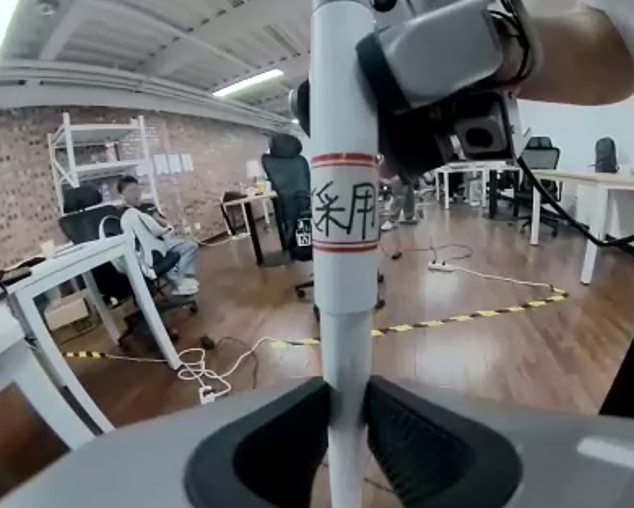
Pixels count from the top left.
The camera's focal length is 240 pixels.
Estimate how far from the lens the spot at x=233, y=122 is. It's 5.59 meters away.
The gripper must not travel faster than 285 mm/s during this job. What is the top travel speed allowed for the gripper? 285 mm/s
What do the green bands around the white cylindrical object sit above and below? The bands are red, around dark characters.
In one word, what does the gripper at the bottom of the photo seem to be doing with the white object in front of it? Grasping
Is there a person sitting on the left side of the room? Yes, a person is sitting on the left side.
Give the 3D distance separating the spot at x=506, y=220 and the upright white pole at x=340, y=267. I get 3.97 meters.
How far does the camera sit from the upright white pole at x=340, y=267? That's 0.10 meters.
What is the range offset of the spot at x=220, y=80 behind the spot at x=236, y=277? It's 1.54 meters farther away.
